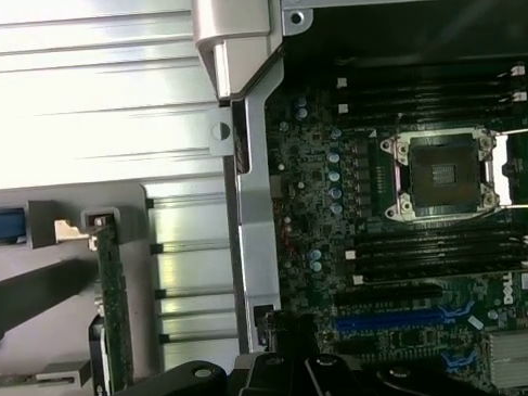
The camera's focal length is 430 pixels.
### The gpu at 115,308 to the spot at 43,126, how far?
17.5cm

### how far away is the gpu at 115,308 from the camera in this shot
31.0cm

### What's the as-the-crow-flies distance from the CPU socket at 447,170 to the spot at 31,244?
33.5cm

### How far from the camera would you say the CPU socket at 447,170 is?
35.1cm

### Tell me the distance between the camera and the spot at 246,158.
21.8cm

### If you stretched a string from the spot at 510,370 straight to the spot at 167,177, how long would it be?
33.2cm

